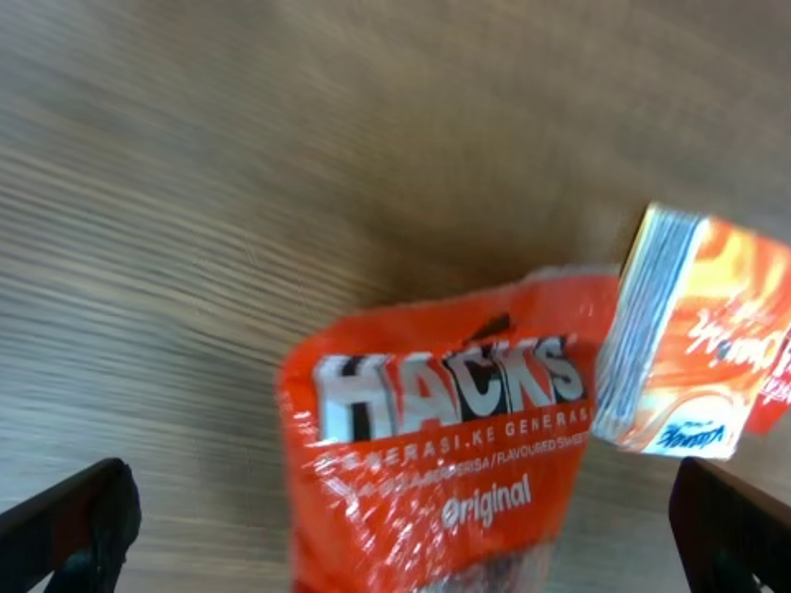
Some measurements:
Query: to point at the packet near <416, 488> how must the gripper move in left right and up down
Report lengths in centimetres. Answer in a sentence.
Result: The planar move that aligns the end effector with the packet near <416, 488> is 0 cm right and 2 cm down.
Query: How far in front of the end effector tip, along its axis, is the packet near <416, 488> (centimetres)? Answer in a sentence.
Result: Along where the gripper points, the separation between its tips and the packet near <416, 488> is 2 cm.
